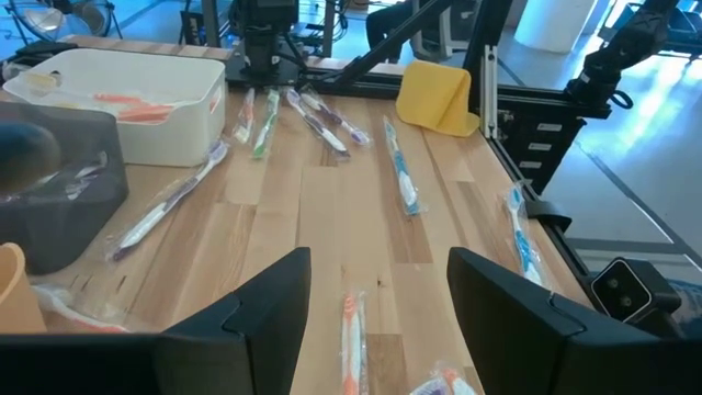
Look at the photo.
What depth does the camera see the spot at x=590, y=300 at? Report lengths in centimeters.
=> It's about 32.4 centimeters away.
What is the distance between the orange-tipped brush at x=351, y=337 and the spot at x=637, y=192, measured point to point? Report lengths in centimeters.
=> About 247.7 centimeters, straight-line.
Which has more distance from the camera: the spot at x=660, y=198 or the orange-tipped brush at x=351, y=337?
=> That would be the spot at x=660, y=198.
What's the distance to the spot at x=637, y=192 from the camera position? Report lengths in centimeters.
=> Close to 208.0 centimeters.
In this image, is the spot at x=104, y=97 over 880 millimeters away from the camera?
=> no
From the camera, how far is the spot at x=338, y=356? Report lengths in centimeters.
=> Approximately 26.1 centimeters.
